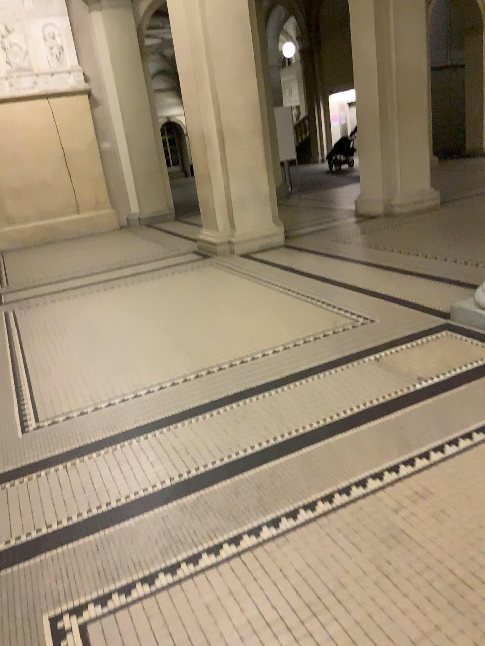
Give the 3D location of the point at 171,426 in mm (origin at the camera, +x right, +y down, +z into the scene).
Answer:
(-362, 576, 2797)

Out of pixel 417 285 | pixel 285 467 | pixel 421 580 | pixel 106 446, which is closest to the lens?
pixel 421 580

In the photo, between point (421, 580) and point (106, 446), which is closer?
point (421, 580)

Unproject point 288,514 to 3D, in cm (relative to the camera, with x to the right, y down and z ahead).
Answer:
(17, 74, 201)

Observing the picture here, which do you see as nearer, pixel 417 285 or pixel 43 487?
pixel 43 487

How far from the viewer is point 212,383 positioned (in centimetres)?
323

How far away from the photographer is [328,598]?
64.5 inches

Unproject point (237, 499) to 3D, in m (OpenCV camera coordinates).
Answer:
(-0.02, 0.73, 2.14)

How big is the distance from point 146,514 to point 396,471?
1.02 metres

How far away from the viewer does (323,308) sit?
429cm

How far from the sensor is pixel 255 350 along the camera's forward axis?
364 cm

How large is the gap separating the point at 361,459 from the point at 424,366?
98cm

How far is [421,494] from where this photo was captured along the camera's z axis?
6.65 ft

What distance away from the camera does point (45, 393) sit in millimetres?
3438

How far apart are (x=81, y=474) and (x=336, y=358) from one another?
1646 mm

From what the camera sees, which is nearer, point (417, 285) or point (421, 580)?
point (421, 580)

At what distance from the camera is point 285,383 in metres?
3.10

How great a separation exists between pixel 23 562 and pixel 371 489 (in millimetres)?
1325

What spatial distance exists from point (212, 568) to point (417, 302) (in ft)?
9.48

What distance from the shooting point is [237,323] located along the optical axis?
422 cm

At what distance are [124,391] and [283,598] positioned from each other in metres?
1.90

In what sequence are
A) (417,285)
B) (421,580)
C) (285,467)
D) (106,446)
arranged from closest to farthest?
(421,580)
(285,467)
(106,446)
(417,285)

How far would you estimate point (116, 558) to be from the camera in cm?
192
